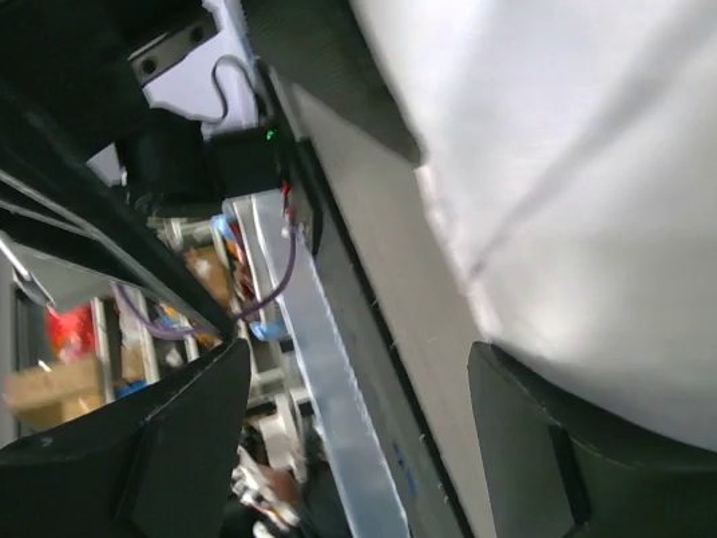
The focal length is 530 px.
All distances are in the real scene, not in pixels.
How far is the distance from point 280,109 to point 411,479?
0.338m

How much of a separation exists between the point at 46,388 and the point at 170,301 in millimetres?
3835

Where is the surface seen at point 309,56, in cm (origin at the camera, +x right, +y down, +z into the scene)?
(-1.4, -6.3, 15.7)

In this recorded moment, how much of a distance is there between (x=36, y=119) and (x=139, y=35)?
0.074 meters

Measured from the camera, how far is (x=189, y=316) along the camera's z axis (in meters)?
0.131

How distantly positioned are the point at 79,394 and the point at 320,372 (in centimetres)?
330.4

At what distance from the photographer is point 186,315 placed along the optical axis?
0.431 ft

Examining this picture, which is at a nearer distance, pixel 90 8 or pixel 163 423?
pixel 163 423

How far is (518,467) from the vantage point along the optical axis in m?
0.100

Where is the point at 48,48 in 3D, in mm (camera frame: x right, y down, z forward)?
(-82, -58, 140)

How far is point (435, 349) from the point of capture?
10.02 inches

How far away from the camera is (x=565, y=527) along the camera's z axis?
76mm

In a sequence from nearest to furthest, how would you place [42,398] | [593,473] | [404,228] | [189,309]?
[593,473] → [189,309] → [404,228] → [42,398]

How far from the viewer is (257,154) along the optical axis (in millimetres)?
467

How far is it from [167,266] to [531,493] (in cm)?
9.2

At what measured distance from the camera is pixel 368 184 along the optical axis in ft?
0.965

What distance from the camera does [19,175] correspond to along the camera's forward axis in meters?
0.109

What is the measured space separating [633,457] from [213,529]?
0.090 metres

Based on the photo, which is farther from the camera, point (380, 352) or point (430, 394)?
point (380, 352)

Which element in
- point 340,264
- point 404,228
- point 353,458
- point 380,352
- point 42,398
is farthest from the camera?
point 42,398

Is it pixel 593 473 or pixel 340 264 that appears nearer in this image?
pixel 593 473

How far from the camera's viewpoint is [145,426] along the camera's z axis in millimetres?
82

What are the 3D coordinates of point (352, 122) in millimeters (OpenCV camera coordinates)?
(-2, -46, 165)
